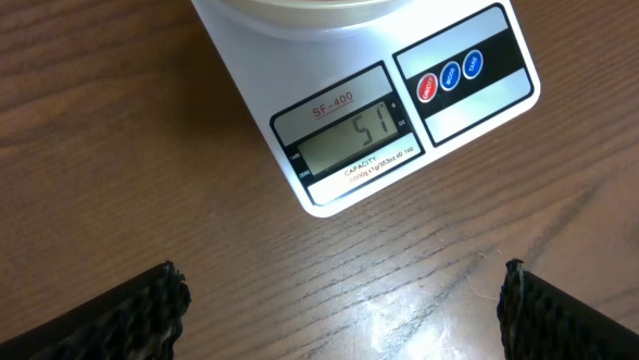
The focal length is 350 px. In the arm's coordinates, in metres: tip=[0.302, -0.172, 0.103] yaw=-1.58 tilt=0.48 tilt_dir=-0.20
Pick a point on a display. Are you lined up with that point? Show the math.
Display: pixel (368, 127)
Spot straight below the gripper: (324, 226)
Offset right in the picture ≈ 0.022 m
Offset up in the picture ≈ 0.055 m
Picture right, in the arm's axes = (cos(yaw), sin(yaw)) = (cos(-1.58), sin(-1.58)) = (-0.009, -1.000)
Picture up, in the arm's axes = (-sin(yaw), cos(yaw)) = (1.000, -0.009)
Move = offset right · picture right + offset up · picture up = 0.022 · (-0.009, -1.000) + 0.055 · (1.000, -0.009) = (0.055, -0.022) m
Target = tip + move = (0.302, -0.172) + (0.055, -0.022) = (0.357, -0.194) m
Distance to move = √(0.055² + (-0.022)²) = 0.059 m
Lined up (within 0.02 m)? 0.059 ≥ 0.02, so no
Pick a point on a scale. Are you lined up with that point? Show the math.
Scale: pixel (371, 95)
Spot straight below the gripper: (324, 226)
Offset right in the picture ≈ 0.023 m
Offset up in the picture ≈ 0.072 m
Picture right, in the arm's axes = (cos(yaw), sin(yaw)) = (cos(-1.58), sin(-1.58)) = (-0.009, -1.000)
Picture up, in the arm's axes = (-sin(yaw), cos(yaw)) = (1.000, -0.009)
Move = offset right · picture right + offset up · picture up = 0.023 · (-0.009, -1.000) + 0.072 · (1.000, -0.009) = (0.072, -0.024) m
Target = tip + move = (0.302, -0.172) + (0.072, -0.024) = (0.374, -0.196) m
Distance to move = √(0.072² + (-0.024)²) = 0.076 m
Lined up (within 0.02 m)? 0.076 ≥ 0.02, so no
